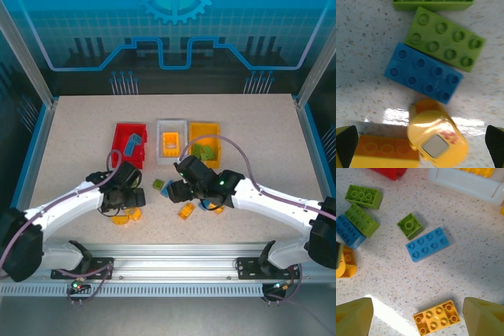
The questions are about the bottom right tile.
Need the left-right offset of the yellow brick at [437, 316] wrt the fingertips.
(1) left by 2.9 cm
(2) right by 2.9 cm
(2)
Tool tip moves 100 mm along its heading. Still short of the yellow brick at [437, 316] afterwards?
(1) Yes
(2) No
(2)
